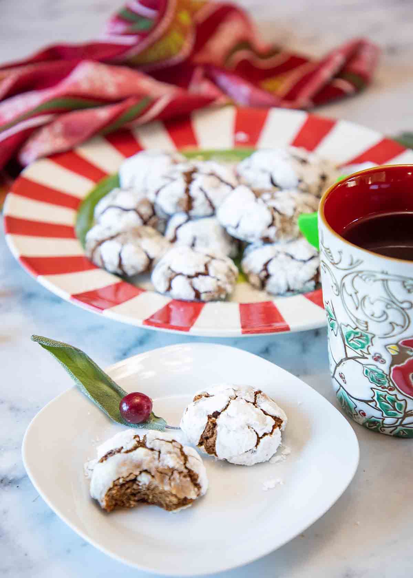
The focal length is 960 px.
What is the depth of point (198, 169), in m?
0.637
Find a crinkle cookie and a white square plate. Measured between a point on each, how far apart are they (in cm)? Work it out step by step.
Crinkle cookie: pixel (146, 471), depth ~ 43.5 cm
White square plate: pixel (231, 486), depth ~ 45.0 cm
Gap in the image plane ~ 4.0 cm
Depth gap = 45.0 - 43.5 = 1.5 cm
Distance = sqrt(gap in the image plane**2 + depth gap**2) = sqrt(4.0**2 + 1.5**2) = 4.3 cm
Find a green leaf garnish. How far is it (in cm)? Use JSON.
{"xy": [94, 381], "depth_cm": 48.8}
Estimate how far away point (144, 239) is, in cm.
61.3
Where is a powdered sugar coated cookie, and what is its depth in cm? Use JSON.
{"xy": [235, 424], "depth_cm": 45.5}
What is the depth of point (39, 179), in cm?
70.0
